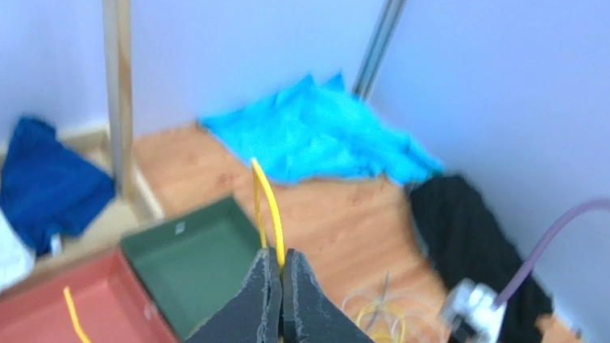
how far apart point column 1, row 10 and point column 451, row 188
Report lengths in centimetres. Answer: ~73.7 centimeters.
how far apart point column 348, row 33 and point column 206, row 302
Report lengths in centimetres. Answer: ~60.2 centimeters.
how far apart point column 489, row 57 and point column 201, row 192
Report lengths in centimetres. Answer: ~54.2 centimeters.
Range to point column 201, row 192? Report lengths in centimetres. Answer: ~86.6 centimeters.
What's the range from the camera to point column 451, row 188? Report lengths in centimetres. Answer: ~93.5 centimeters.
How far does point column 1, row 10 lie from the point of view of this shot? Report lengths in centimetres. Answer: ~63.9 centimeters.
